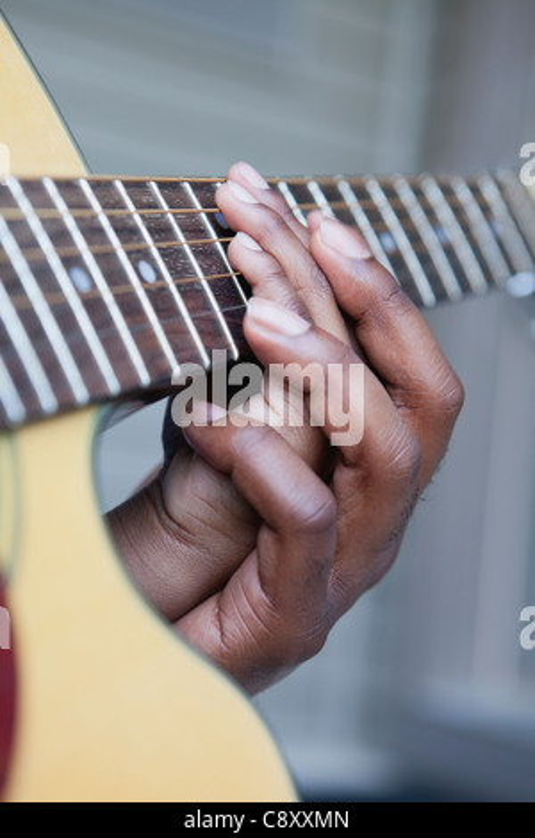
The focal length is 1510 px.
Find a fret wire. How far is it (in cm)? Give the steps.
Pixel: (68, 293)
Opposite edges: (13, 179), (115, 393)
Size in pixels = sqrt((115 - 13)**2 + (393 - 179)**2) = 237 px
Real size ~ 5.2 cm
Distance = focal length * real size / size in pixels = 1510 * 5.2 / 237 = 33.1 cm
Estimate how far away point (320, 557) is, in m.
0.36
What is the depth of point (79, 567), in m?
0.31
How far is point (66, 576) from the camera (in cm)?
31.0
